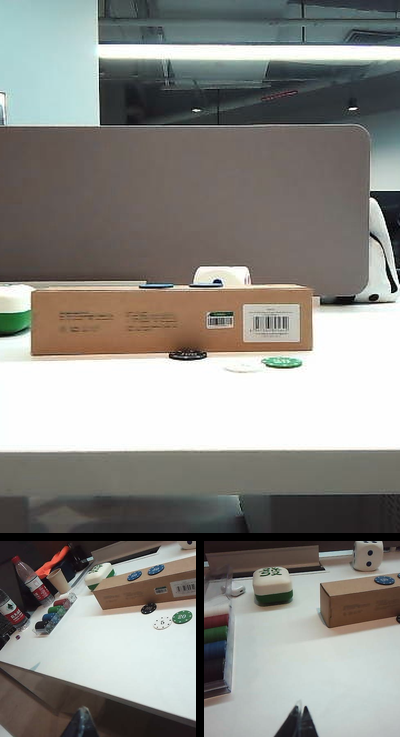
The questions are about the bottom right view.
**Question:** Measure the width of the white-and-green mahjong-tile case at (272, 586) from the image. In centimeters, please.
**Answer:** 8.4 centimeters

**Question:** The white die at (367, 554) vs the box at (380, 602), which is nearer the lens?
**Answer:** the box

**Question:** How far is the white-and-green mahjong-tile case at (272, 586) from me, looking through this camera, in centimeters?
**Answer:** 40.8 centimeters

